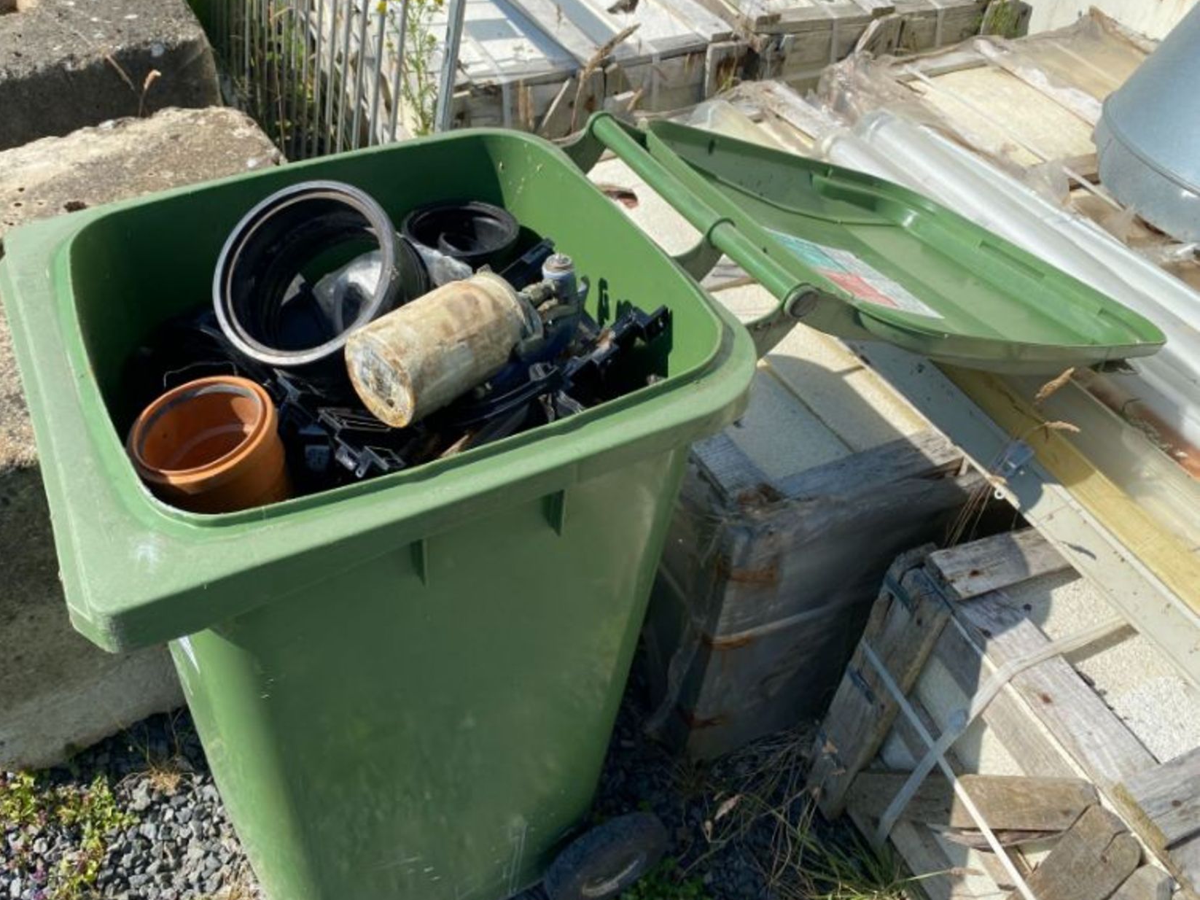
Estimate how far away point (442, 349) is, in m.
1.494
